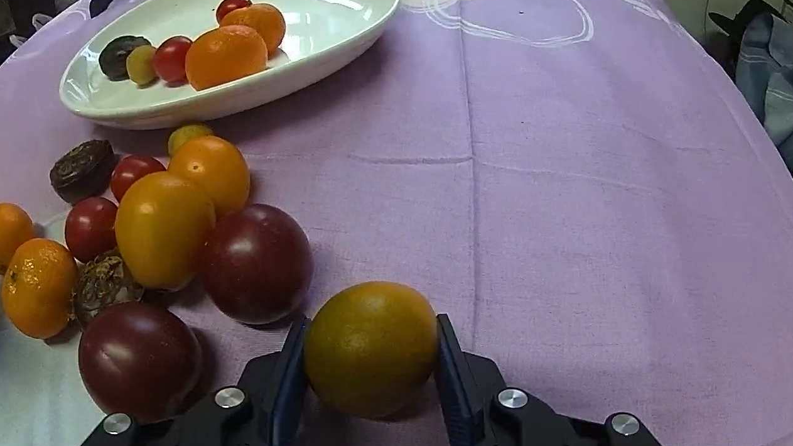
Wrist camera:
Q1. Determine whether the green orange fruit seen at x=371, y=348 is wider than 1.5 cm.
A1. yes

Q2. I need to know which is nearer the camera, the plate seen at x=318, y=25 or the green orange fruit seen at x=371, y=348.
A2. the green orange fruit

